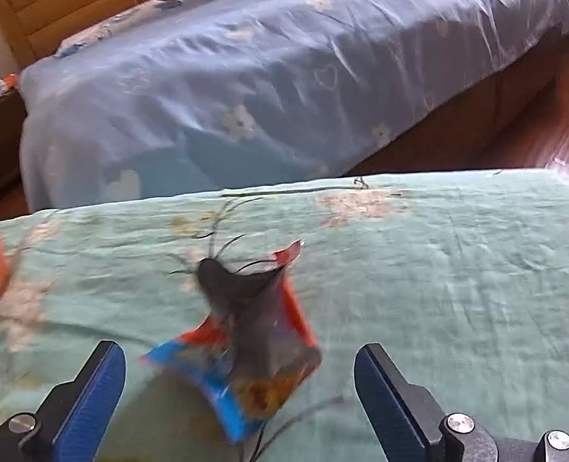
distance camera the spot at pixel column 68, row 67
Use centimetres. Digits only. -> 90.4
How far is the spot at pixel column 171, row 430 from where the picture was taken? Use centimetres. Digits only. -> 14.1
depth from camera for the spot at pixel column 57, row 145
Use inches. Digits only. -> 15.1
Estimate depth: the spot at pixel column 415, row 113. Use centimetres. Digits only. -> 61.4
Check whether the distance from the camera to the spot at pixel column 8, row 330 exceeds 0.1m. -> Yep.
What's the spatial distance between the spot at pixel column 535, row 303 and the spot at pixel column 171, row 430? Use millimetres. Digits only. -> 171
